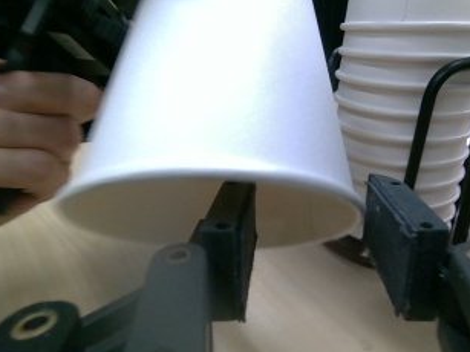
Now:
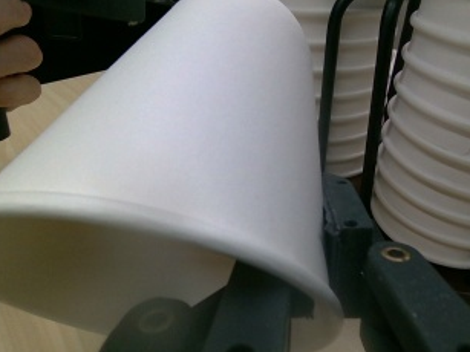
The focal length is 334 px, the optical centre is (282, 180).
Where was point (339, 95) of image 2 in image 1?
[426, 164]
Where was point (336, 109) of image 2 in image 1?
[422, 178]
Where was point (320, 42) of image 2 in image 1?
[412, 113]
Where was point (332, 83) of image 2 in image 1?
[421, 152]
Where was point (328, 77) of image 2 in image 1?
[417, 147]
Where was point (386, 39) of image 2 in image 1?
out of view
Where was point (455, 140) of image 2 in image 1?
out of view
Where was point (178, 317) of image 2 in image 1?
on the gripper
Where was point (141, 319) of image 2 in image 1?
on the gripper
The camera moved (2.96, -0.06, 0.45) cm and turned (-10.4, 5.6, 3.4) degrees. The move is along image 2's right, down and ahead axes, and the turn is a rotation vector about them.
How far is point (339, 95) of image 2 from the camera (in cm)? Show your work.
Same point in image 1: (426, 164)
Lens distortion: small
With the camera's turn undone = (426, 164) rotated by (10.4, -5.6, -3.4) degrees = (389, 96)
Parallax in x = 389 - 339 = 50 px
Pixels from centre = 389 - 282 = 107 px
Depth = (focal length * move right - pixels from centre * move ahead) / parallax = (334 * 2.96 - 107 * 0.45) / 50 = (988.64 - 48.15) / 50 = 940.49 / 50 = 18.8 cm
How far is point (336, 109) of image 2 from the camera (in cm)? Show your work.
Same point in image 1: (422, 178)
Lens distortion: small
With the camera's turn undone = (422, 178) rotated by (10.4, -5.6, -3.4) degrees = (385, 110)
Parallax in x = 385 - 336 = 49 px
Pixels from centre = 385 - 282 = 103 px
Depth = (focal length * move right - pixels from centre * move ahead) / parallax = (334 * 2.96 - 103 * 0.45) / 49 = (988.64 - 46.35) / 49 = 942.29 / 49 = 19.2 cm
